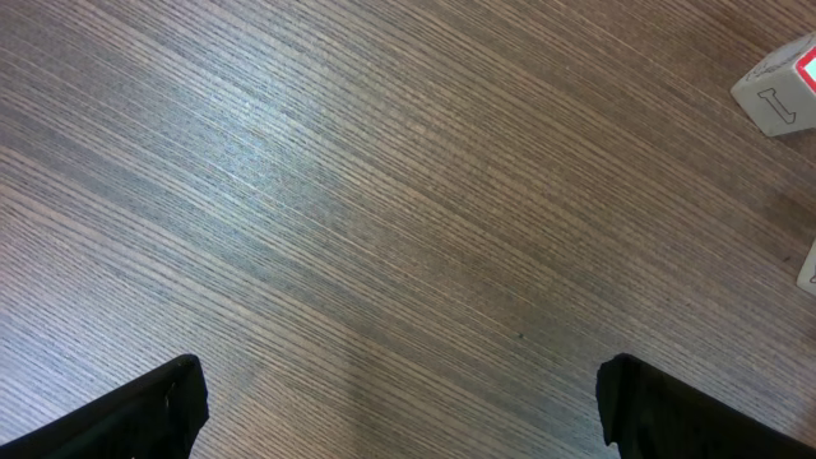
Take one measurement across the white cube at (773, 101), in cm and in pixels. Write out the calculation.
Actual size ≈ 3.8 cm
Edges: (773, 51), (773, 137)
Size in pixels = 137 - 51 = 86 px
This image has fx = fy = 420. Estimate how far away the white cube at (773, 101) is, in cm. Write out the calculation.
Depth = focal length · actual size / size in pixels = 420 · 3.8 / 86 = 18.6 cm
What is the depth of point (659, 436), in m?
0.077
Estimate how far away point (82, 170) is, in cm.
18.5
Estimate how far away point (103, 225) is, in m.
0.185
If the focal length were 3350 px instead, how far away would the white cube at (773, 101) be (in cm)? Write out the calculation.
Depth = focal length · actual size / size in pixels = 3350 · 3.8 / 86 = 148.0 cm
